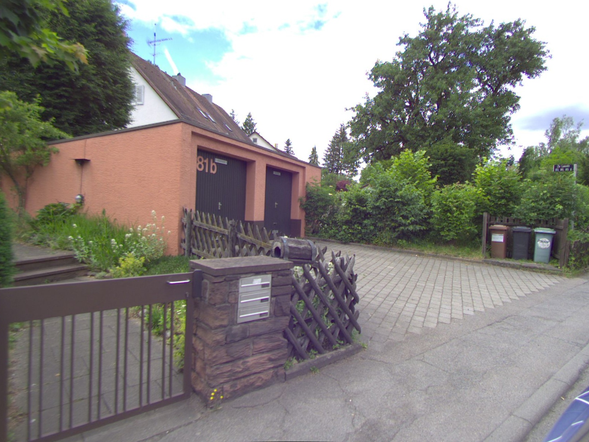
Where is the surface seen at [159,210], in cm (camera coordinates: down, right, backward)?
(-19, -262, -710)

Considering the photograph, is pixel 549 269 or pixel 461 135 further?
pixel 461 135

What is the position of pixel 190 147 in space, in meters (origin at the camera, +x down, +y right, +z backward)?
(-1.37, -2.02, -7.08)

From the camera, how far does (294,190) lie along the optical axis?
12327mm

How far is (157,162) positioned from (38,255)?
2543 millimetres

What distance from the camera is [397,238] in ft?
36.6

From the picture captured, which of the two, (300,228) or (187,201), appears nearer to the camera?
(187,201)

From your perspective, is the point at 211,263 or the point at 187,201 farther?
the point at 187,201

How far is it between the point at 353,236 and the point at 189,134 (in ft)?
21.5

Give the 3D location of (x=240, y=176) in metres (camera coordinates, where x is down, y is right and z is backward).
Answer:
(-1.10, -1.38, -9.41)

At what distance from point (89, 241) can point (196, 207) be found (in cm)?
201

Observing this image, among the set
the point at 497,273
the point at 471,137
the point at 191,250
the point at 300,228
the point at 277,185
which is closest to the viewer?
the point at 191,250

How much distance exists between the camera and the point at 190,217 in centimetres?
648

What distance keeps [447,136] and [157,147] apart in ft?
51.5

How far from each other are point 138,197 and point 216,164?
6.22 feet

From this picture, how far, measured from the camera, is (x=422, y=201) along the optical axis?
10662 millimetres

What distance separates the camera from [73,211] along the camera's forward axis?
801cm

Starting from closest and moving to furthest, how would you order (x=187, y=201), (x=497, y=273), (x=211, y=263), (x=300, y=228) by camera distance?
(x=211, y=263), (x=187, y=201), (x=497, y=273), (x=300, y=228)

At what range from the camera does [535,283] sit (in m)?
7.71

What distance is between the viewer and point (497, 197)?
11.0 meters

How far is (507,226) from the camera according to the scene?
33.5 feet

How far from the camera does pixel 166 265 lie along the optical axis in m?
5.95

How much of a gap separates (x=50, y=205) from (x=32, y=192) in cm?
142
